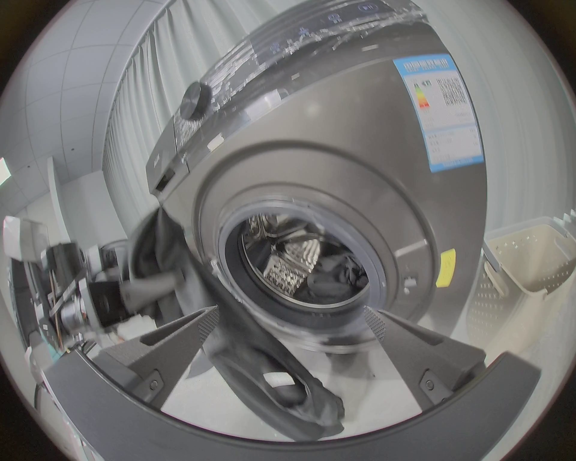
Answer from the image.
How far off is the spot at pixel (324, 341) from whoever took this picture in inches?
12.4
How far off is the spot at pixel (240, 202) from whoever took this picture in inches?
9.2
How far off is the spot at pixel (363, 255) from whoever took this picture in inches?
7.2
